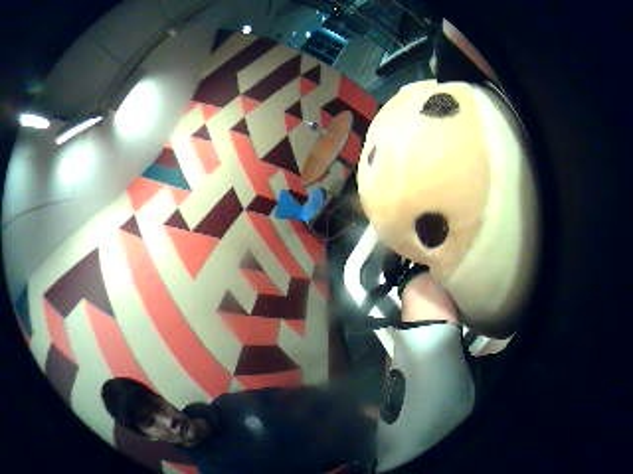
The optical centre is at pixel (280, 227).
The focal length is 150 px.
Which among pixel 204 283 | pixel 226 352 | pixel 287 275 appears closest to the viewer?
pixel 226 352

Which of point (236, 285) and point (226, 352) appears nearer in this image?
point (226, 352)

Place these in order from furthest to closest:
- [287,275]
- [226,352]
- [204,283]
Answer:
[287,275]
[204,283]
[226,352]

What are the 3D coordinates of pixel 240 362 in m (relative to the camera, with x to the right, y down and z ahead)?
(-0.284, 0.955, 0.823)

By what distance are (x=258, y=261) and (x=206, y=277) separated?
57.2cm

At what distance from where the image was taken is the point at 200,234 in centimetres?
145.2

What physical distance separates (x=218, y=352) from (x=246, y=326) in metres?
0.305

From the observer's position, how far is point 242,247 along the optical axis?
1620 millimetres

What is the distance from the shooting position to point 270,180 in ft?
7.172

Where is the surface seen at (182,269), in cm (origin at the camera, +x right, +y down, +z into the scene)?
(-82.9, 36.5, 113.4)

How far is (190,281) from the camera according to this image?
3.618ft

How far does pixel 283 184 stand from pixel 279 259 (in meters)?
1.135

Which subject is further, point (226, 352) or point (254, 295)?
point (254, 295)

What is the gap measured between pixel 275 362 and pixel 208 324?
0.589 meters

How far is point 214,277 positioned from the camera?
49.12 inches

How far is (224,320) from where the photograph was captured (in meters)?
1.020

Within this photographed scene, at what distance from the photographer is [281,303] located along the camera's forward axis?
1405 mm

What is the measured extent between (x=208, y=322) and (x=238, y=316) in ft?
0.804

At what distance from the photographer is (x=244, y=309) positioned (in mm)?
1176

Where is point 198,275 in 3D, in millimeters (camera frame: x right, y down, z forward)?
(-702, 419, 1179)

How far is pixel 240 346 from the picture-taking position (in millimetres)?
920

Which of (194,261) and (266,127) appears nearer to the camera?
(194,261)

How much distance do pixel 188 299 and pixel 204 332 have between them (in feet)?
0.933
